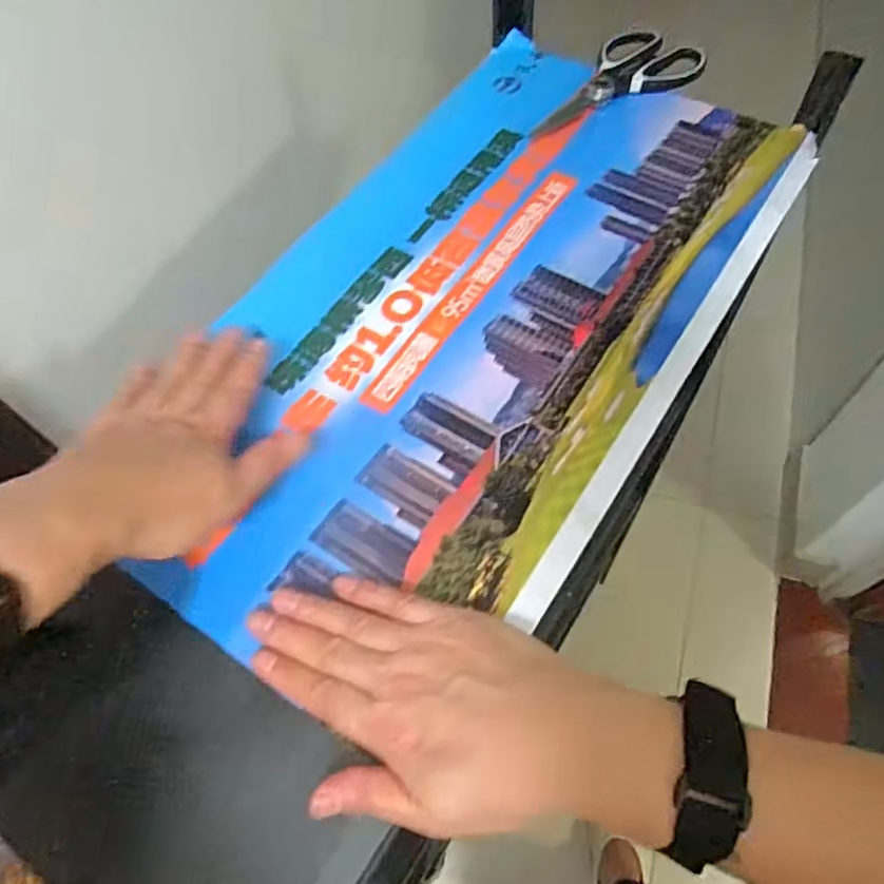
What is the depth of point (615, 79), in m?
0.554
